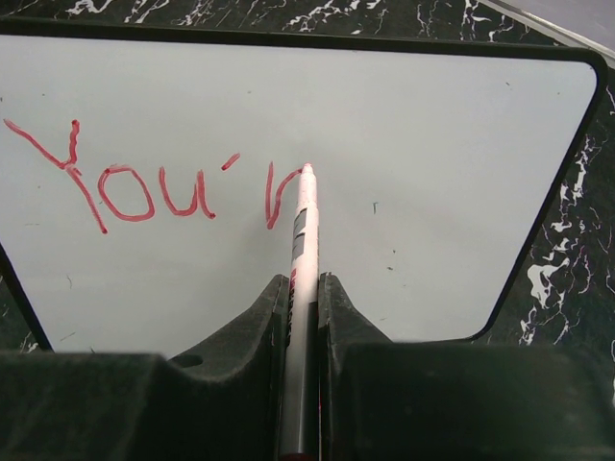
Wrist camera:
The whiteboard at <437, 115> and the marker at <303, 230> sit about 9.0 cm from each other.
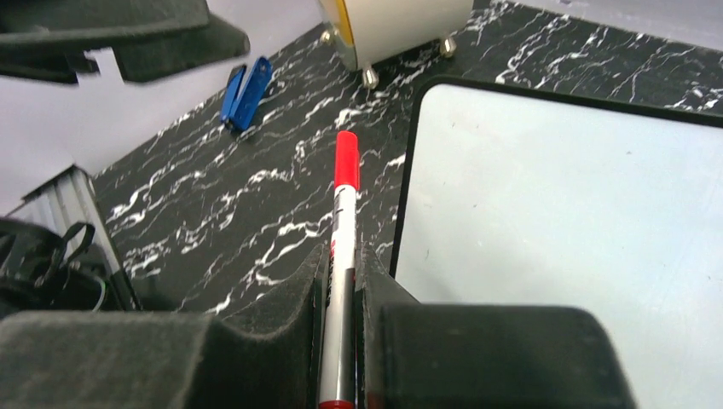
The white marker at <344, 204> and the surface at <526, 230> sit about 13.0 cm from each other.
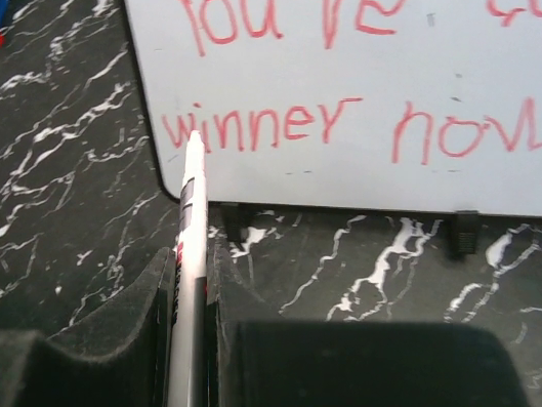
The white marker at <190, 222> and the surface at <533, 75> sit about 21.2 cm from each other.
